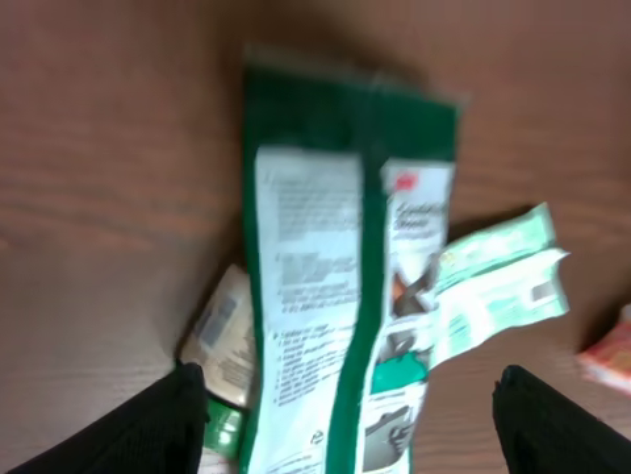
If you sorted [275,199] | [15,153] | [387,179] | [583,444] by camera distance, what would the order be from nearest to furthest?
[583,444], [275,199], [387,179], [15,153]

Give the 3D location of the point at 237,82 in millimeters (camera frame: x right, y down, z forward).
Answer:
(-48, -96, 269)

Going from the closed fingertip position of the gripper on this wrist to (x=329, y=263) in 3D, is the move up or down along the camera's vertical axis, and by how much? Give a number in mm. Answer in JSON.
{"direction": "up", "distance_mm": 21}

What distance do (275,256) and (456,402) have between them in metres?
0.203

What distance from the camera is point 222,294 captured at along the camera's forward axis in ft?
0.729

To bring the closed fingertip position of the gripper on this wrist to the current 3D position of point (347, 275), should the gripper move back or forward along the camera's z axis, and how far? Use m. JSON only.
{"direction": "forward", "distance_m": 0.116}

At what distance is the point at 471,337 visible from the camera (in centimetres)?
29.0

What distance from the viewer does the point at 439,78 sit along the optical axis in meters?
0.298

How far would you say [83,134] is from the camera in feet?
0.827

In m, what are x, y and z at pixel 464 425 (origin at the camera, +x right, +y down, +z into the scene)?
(0.112, 0.141, 0.311)

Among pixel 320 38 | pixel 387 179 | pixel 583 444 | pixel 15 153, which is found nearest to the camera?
pixel 583 444

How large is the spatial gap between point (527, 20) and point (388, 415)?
0.990 feet

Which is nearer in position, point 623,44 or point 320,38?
point 320,38

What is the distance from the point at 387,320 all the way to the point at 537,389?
0.152 metres

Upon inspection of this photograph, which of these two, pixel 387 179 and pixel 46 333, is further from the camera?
pixel 46 333

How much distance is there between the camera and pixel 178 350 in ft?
0.872

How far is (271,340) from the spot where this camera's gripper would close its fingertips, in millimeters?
108

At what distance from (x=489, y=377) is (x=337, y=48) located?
26.1 centimetres

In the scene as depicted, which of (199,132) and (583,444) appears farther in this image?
(199,132)

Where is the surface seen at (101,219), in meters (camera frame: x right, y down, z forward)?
(-0.123, -0.010, 0.255)

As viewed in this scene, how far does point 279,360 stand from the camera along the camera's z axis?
0.203 meters

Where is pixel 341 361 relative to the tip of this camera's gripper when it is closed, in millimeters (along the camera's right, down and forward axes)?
(7, 30, 123)

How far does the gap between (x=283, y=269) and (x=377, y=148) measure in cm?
8.2

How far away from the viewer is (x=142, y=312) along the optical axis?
0.261 metres

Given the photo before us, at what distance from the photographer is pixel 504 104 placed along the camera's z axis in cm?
31.0

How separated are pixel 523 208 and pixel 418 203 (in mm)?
130

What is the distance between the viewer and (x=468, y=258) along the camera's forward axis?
282 mm
